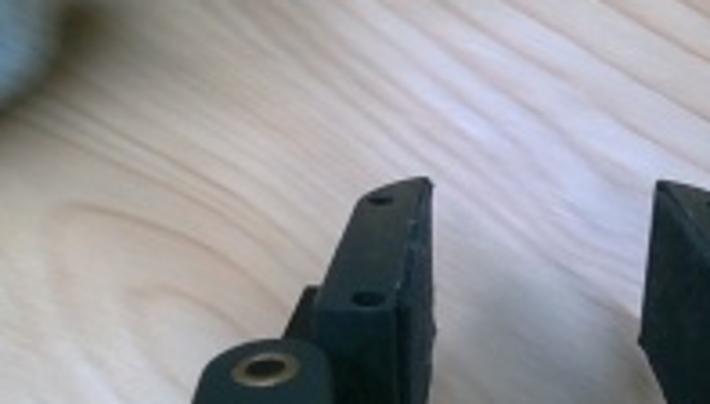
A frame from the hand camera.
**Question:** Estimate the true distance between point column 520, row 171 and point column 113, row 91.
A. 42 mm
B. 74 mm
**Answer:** B

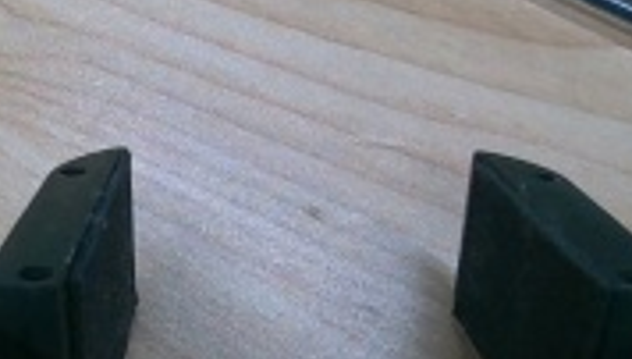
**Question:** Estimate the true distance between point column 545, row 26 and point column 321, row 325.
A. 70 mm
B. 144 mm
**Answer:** A

